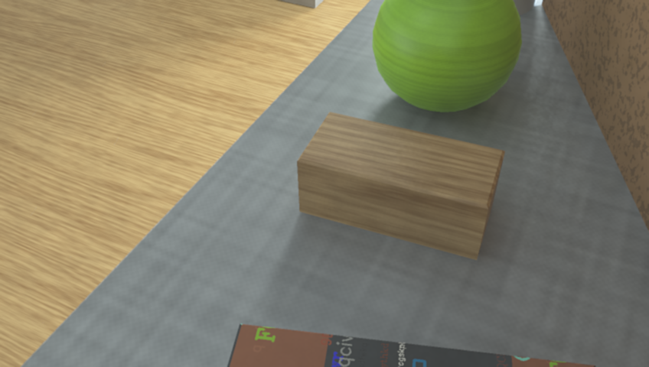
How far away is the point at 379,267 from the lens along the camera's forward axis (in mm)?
212

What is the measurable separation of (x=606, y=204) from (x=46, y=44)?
1.825 meters

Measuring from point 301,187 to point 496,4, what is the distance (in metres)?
0.104

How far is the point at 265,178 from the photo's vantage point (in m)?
0.246

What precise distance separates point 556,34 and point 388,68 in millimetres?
122

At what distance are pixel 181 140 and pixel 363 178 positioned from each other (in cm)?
128.6

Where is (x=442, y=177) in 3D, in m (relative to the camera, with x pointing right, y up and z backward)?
(0.039, 0.002, -0.207)

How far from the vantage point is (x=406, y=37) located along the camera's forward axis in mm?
244

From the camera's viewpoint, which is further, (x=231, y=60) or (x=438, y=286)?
(x=231, y=60)

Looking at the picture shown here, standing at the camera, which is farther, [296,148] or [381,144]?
[296,148]

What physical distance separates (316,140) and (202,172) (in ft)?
3.830

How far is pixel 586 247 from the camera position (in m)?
0.218

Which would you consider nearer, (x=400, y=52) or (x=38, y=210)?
(x=400, y=52)

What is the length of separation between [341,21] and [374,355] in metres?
1.787

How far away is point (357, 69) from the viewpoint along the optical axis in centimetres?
30.5

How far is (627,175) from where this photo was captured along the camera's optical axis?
24.0cm

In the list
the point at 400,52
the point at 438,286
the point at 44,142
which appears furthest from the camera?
the point at 44,142

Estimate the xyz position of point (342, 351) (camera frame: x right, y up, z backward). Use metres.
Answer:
(0.004, -0.040, -0.149)

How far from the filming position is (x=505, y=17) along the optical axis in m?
0.244

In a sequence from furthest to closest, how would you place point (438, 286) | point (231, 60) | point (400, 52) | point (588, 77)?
point (231, 60)
point (588, 77)
point (400, 52)
point (438, 286)

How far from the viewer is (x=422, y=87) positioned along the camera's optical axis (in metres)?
0.251

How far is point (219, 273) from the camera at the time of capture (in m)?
0.211

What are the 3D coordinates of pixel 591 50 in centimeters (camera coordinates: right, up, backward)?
(11.9, 5.9, -27.9)
